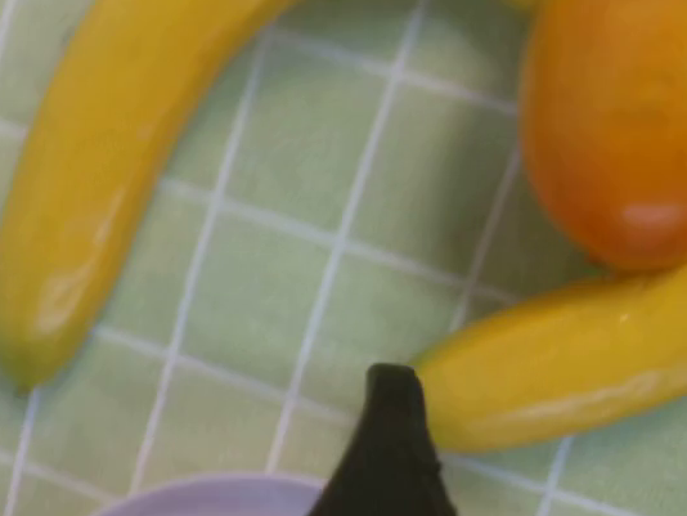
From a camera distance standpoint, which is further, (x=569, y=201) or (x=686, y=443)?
(x=686, y=443)

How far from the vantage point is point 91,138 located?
199mm

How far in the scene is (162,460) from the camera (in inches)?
9.58

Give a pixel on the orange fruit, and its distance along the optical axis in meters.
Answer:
(637, 112), 0.163 meters

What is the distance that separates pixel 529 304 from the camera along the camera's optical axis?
20.2 cm

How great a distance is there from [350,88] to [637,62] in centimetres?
8.6

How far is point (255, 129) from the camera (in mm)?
230

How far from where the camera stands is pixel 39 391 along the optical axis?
247 millimetres

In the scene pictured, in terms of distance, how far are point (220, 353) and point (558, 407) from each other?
3.97 inches

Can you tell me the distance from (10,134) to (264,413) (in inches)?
4.59

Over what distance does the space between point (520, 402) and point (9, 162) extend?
0.168 metres

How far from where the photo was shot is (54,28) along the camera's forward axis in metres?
0.236

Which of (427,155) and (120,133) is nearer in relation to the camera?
(120,133)

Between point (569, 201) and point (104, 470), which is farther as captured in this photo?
point (104, 470)

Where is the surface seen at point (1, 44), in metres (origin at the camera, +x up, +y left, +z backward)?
(0.065, 0.105, -0.239)

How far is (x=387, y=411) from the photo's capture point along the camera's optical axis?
94 millimetres

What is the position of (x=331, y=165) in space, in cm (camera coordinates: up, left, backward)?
(2.7, 0.4, -22.8)

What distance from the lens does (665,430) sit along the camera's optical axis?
0.723 feet
